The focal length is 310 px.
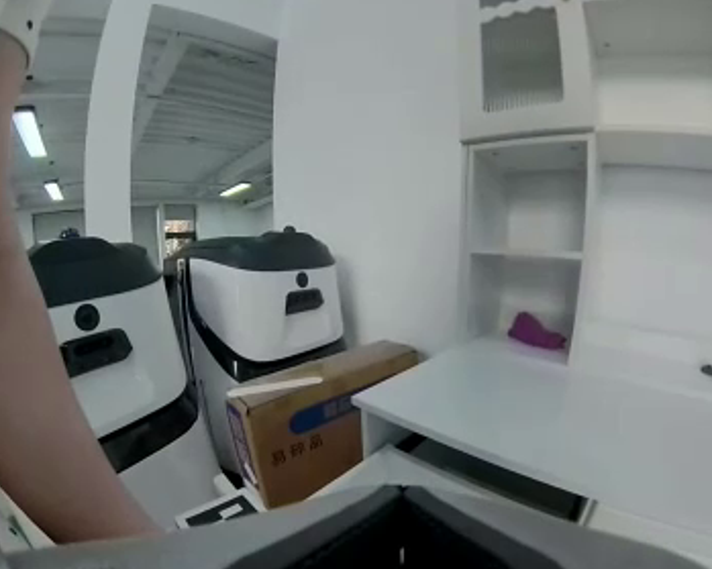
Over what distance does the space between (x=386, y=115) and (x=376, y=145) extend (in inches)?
4.96

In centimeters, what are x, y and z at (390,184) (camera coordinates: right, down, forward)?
(12.7, -38.7, 117.8)

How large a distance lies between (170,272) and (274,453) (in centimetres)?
82.3

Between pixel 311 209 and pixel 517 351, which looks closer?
pixel 517 351

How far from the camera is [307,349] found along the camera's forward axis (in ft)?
3.56

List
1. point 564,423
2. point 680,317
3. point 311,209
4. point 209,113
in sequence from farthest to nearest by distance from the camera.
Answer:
point 209,113, point 311,209, point 680,317, point 564,423

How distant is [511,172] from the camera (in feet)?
2.70

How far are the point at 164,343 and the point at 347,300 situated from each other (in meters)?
0.83

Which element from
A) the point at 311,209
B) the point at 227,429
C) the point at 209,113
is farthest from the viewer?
the point at 209,113

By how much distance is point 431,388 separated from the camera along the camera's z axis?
20.53 inches

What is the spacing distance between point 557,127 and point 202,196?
5.84 metres

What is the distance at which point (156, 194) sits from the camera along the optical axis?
497.5 cm

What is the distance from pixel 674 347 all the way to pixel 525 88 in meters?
0.72

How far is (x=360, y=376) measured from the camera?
2.814 ft

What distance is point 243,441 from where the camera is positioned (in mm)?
689

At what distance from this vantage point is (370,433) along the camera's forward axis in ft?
1.71

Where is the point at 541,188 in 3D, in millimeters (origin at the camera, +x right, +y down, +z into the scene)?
(514, -289, 775)

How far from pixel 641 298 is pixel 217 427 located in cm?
137.8

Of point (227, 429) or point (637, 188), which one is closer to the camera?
point (637, 188)

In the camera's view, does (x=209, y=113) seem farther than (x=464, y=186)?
Yes

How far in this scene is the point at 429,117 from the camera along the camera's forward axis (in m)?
1.02

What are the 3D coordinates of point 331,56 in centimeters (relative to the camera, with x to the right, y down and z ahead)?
(-14.7, -112.8, 139.4)

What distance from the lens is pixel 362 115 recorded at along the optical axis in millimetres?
1266
